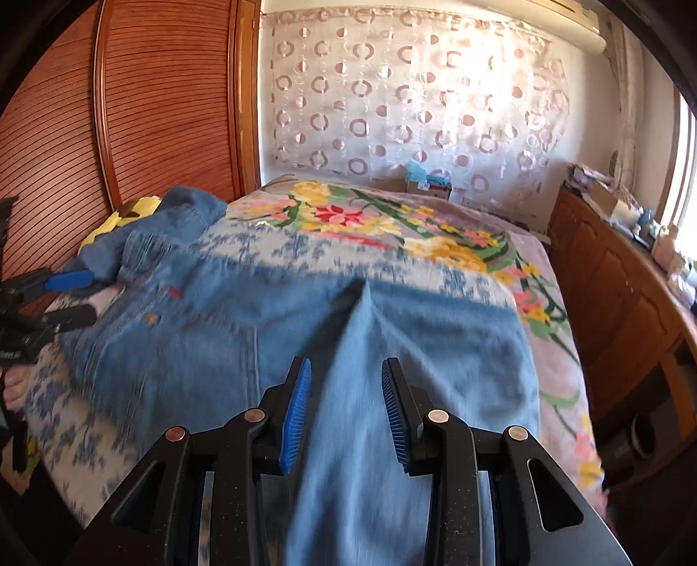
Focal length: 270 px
### Taking 0.3 metres as the threshold, is the point at (567, 374) beyond it from the camera? Yes or no?
Yes.

### Where in the image do you see a sheer curtain, and how far from the camera (in metres)?
(418, 95), 1.53 metres

